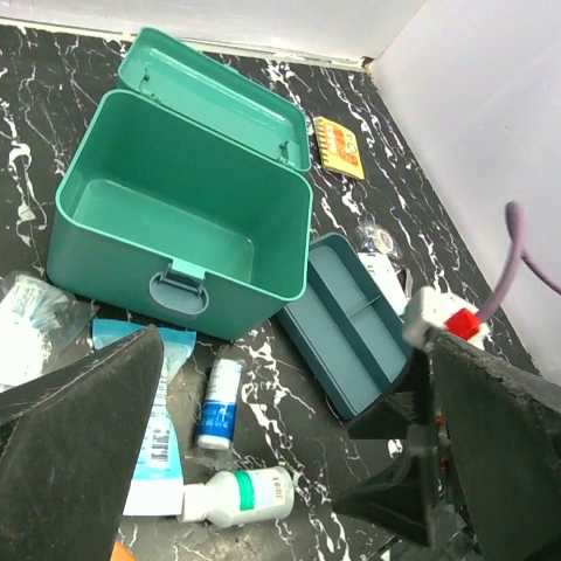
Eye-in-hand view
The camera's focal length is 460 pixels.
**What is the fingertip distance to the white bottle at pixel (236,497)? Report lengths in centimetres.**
29.0

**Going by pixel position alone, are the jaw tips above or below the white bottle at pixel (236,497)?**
above

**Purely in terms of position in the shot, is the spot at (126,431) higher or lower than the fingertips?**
lower

